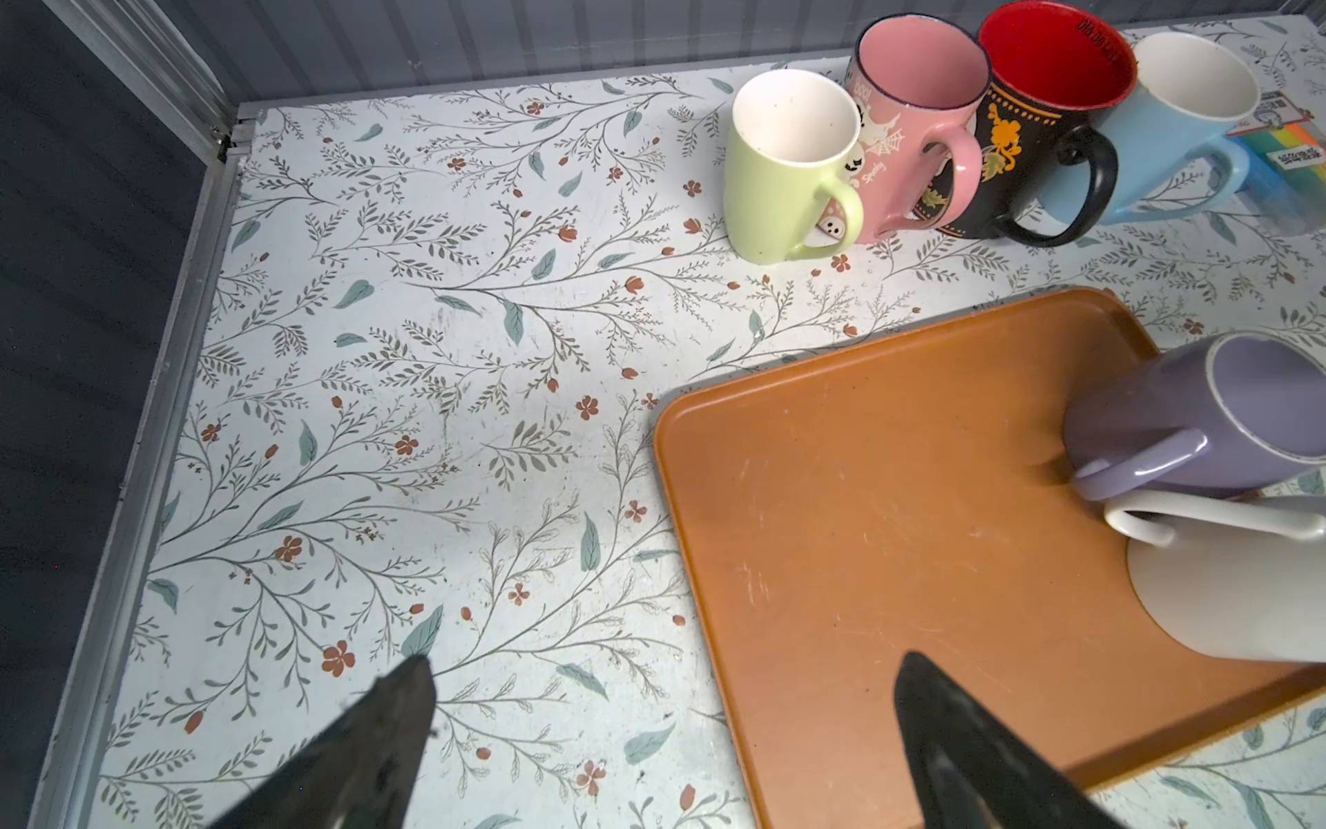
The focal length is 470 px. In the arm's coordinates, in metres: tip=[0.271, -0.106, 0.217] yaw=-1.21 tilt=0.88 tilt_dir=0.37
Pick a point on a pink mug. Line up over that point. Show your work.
Pink mug: at (918, 70)
Spot straight below the gripper: (661, 653)
Gap right in the picture ≈ 0.181 m
Gap up in the picture ≈ 0.345 m
Picture right, in the arm's axes = (cos(yaw), sin(yaw)) = (cos(-1.21), sin(-1.21)) = (0.353, -0.936)
Picture up, in the arm's axes = (-sin(yaw), cos(yaw)) = (0.936, 0.353)
Move = gap right * picture right + gap up * picture up = 0.181 * (0.353, -0.936) + 0.345 * (0.936, 0.353) = (0.387, -0.048) m
New position = tip + move = (0.271, -0.106) + (0.387, -0.048) = (0.658, -0.154) m
Length of the move = sqrt(0.387^2 + (-0.048)^2) = 0.390 m
Lined up to begin with (within 0.02 m)? 0.390 >= 0.02, so no
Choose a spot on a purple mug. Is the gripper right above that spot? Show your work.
Purple mug: at (1213, 421)
Spot straight below the gripper: (661, 653)
Gap right in the picture ≈ 0.293 m
Gap up in the picture ≈ 0.104 m
Picture right, in the arm's axes = (cos(yaw), sin(yaw)) = (cos(-1.21), sin(-1.21)) = (0.353, -0.936)
Picture up, in the arm's axes = (-sin(yaw), cos(yaw)) = (0.936, 0.353)
Move = gap right * picture right + gap up * picture up = 0.293 * (0.353, -0.936) + 0.104 * (0.936, 0.353) = (0.201, -0.238) m
New position = tip + move = (0.271, -0.106) + (0.201, -0.238) = (0.472, -0.344) m
Length of the move = sqrt(0.201^2 + (-0.238)^2) = 0.312 m
Lined up (within 0.02 m)? 0.312 >= 0.02, so no
